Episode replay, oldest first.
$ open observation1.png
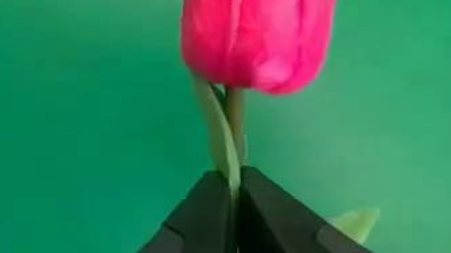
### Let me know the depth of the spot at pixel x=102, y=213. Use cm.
19.2 centimeters.

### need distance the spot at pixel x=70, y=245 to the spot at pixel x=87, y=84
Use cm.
7.4 centimeters.

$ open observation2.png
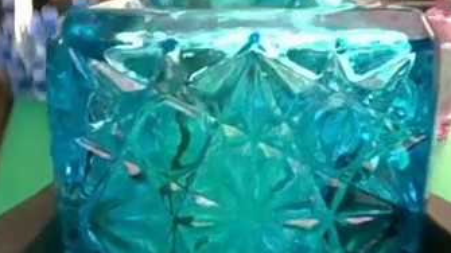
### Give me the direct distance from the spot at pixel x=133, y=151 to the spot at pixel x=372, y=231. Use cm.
4.0 centimeters.

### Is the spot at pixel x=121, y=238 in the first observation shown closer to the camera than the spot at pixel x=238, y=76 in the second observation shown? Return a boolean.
False

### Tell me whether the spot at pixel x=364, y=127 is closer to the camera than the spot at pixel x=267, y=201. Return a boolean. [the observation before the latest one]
False

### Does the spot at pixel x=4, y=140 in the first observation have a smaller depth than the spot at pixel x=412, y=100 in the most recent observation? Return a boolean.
False

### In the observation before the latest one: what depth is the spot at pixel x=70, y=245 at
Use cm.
19.2 centimeters.

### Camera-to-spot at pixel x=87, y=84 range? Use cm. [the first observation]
18.4 centimeters.

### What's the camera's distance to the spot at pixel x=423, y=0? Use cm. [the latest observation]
39.9 centimeters.

